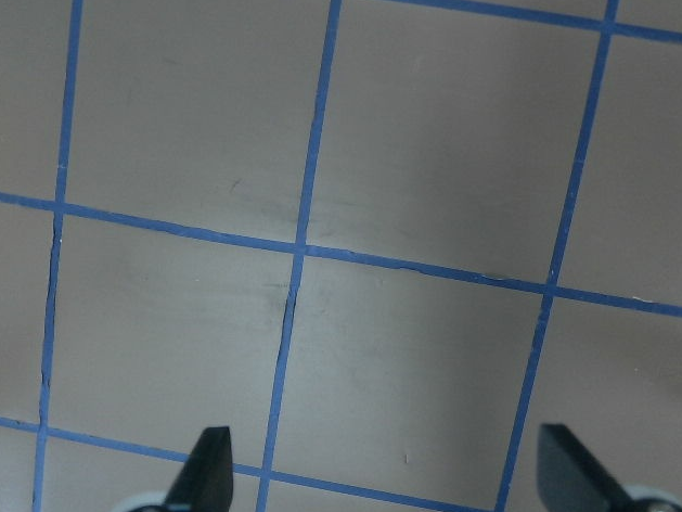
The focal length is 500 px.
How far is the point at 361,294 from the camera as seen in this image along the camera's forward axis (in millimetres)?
484

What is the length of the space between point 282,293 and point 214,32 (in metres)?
0.251

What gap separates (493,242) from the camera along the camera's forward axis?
469 mm

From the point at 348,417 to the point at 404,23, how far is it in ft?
1.236

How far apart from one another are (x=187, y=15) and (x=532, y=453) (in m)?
0.533

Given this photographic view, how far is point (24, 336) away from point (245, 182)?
28.2 cm

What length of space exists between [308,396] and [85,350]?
9.15 inches

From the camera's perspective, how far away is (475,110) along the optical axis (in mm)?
453

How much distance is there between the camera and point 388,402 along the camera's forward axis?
0.498 meters

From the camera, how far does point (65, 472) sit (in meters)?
0.534

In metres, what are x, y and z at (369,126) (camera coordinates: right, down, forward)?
(0.026, -0.119, 0.461)

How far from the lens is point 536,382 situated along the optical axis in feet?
1.591

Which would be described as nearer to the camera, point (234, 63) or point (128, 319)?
point (234, 63)

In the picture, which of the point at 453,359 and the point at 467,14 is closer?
the point at 467,14

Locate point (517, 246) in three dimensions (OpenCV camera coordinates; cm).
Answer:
(16.5, -0.9, 46.8)

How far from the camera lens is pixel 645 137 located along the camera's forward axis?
17.57 inches

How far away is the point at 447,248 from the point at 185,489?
1.276 feet

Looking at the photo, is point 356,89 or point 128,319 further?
point 128,319

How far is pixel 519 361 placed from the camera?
48.3 cm

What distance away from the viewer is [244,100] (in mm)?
466

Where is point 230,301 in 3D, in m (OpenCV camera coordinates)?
(-0.109, 0.044, 0.494)
